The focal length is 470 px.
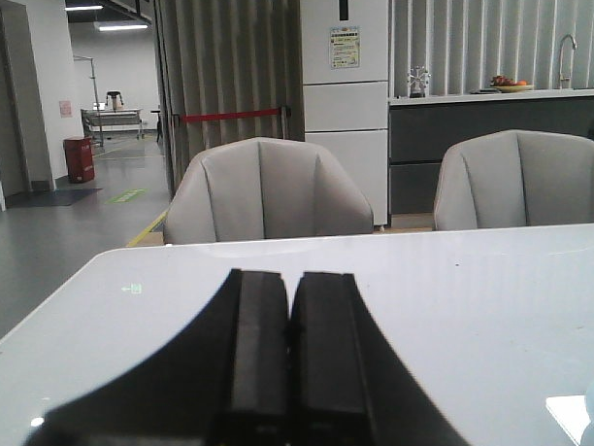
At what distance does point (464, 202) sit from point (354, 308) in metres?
1.03

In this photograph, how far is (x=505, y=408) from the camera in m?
0.43

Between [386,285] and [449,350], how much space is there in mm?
183

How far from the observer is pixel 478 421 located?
414mm

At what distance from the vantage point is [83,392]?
0.47 m

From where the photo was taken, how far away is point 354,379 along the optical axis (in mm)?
79

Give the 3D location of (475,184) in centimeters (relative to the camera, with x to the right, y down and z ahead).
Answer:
(40.7, -8.9, 109.4)

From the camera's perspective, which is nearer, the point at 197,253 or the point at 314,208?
the point at 197,253

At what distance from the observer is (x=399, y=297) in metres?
0.65

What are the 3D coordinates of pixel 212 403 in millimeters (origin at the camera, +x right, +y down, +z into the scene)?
(-12, 26, 70)

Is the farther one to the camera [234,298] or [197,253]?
[197,253]

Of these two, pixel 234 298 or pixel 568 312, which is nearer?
pixel 234 298

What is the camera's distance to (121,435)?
0.06m

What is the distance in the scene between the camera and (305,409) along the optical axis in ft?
0.24

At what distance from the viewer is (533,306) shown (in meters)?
0.61

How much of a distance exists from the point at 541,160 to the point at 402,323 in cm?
73.7

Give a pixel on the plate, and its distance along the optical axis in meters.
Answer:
(593, 407), 0.417 meters

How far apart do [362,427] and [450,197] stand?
1037mm
